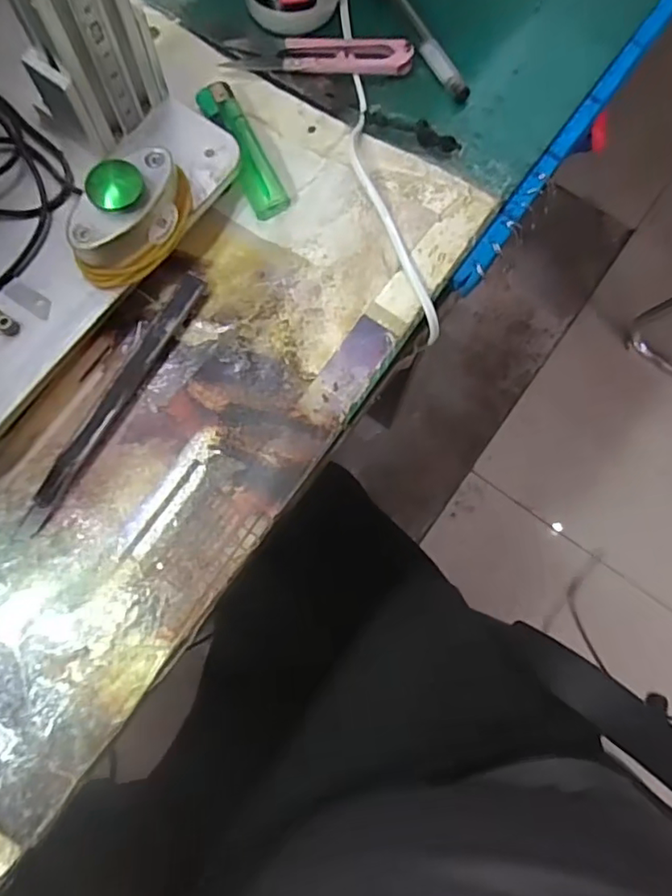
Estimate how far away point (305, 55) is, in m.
0.306
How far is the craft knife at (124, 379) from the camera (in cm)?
27.0
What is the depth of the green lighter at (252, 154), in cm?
29.8
